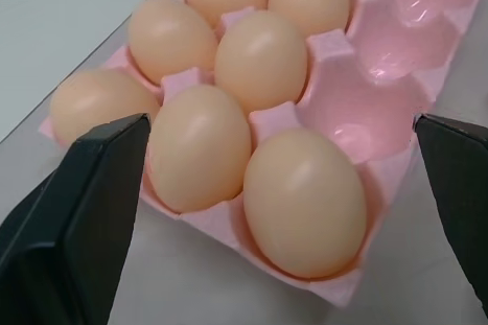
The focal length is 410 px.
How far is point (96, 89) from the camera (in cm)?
16.3
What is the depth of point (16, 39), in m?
0.27
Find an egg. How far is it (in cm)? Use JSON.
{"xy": [303, 201], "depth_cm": 11.8}
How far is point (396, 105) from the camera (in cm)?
16.4
